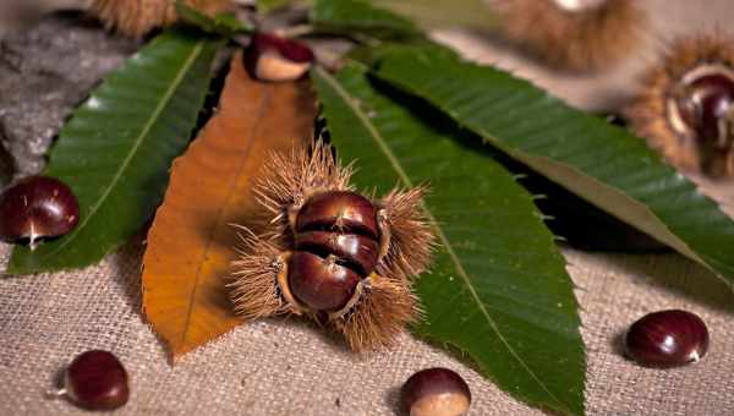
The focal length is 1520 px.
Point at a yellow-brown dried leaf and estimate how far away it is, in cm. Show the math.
Location: (217, 207)
Endpoints: (163, 337), (266, 85)
Span in the image = √((266 - 163)² + (337 - 85)²) = 272 px
Actual span ≈ 9.9 cm
Distance from the camera = focal length × actual span / span in the image = 1520 × 9.9 / 272 = 55.3 cm
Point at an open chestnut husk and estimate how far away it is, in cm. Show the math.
Location: (332, 250)
Endpoints: (256, 191), (420, 311)
Span in the image = √((420 - 256)² + (311 - 191)²) = 203 px
Actual span ≈ 6.7 cm
Distance from the camera = focal length × actual span / span in the image = 1520 × 6.7 / 203 = 50.2 cm
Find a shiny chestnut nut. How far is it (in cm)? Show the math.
Location: (667, 339)
Endpoints: (625, 343), (707, 335)
Span in the image = √((707 - 625)² + (343 - 335)²) = 82 px
Actual span ≈ 2.9 cm
Distance from the camera = focal length × actual span / span in the image = 1520 × 2.9 / 82 = 53.8 cm
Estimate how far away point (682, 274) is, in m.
0.588
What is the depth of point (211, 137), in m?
0.575
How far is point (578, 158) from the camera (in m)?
0.593
